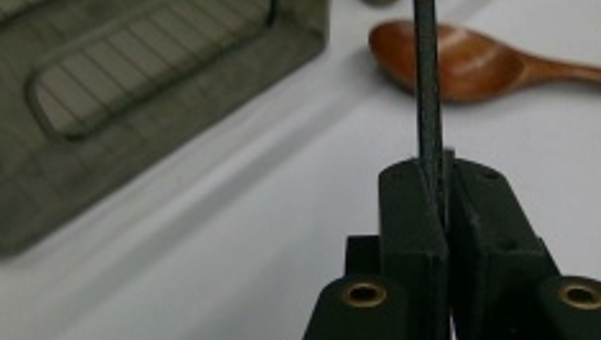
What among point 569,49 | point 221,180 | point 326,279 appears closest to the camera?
point 326,279

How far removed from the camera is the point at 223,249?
195mm

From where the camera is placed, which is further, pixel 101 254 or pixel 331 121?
pixel 331 121

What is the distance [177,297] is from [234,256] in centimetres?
2.2

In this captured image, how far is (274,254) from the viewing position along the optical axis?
0.193 m

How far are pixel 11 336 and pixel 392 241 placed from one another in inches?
5.80

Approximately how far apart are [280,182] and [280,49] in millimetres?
53

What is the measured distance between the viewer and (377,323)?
0.212 ft

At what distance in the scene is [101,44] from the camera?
0.803 feet

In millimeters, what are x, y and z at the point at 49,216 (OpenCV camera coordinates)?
(-79, 15, 193)

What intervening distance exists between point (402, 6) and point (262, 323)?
16.2cm

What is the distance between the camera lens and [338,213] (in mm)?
201

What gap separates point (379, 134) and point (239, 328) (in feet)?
0.300

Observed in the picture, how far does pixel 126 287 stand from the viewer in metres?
0.189

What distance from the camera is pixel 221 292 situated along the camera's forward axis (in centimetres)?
18.6

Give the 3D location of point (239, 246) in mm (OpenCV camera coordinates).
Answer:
(-20, 26, 195)

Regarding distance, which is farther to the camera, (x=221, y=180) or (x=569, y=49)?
(x=569, y=49)

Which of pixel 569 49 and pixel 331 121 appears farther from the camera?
pixel 569 49

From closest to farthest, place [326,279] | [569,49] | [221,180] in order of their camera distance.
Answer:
[326,279] → [221,180] → [569,49]

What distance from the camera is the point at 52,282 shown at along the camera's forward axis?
191mm

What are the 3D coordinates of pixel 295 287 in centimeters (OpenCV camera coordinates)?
(-0.1, 3.9, 18.6)

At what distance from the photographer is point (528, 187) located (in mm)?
204

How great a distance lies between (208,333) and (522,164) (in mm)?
131
